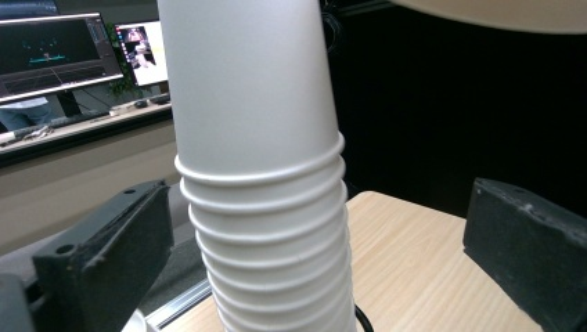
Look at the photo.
The 3D distance between the spot at pixel <17, 65> and the spot at pixel <111, 43> comes to 0.43 meters.
The range from the camera to the spot at pixel <83, 42> is 1.57 meters.
The real-world distance between the spot at pixel <152, 51> and the spot at pixel <28, 155> is approximately 1.03 meters.
Comparing the spot at pixel <28, 155> and the spot at pixel <287, 126>, the smaller distance from the camera belongs to the spot at pixel <287, 126>.
